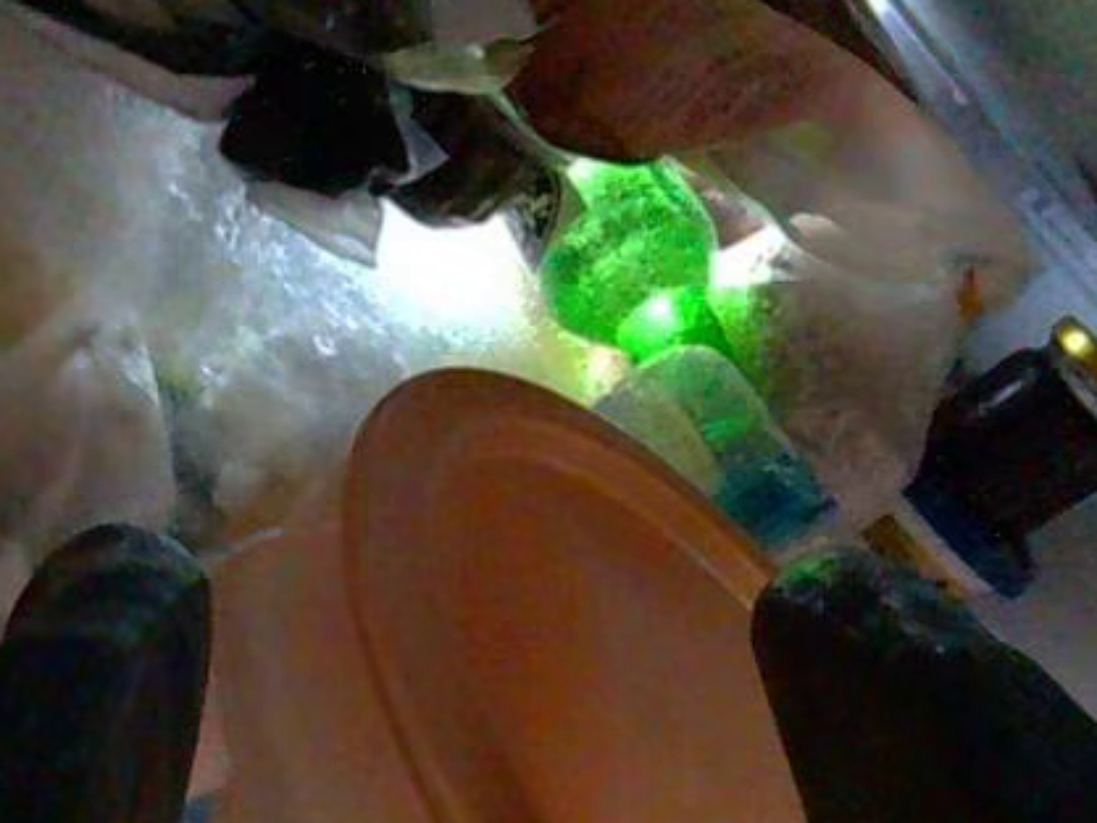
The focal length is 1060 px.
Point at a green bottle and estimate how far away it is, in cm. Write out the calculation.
Pixel: (624, 274)
Edge pixels: (544, 266), (711, 250)
Apparent span = sqrt((711 - 544)**2 + (266 - 250)**2) = 168 px
Physical span ~ 6.3 cm
Distance = focal length * physical span / apparent span = 1060 * 6.3 / 168 = 39.8 cm
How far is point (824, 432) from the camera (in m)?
0.384
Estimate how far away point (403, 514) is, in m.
0.137
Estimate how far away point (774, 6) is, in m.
0.275
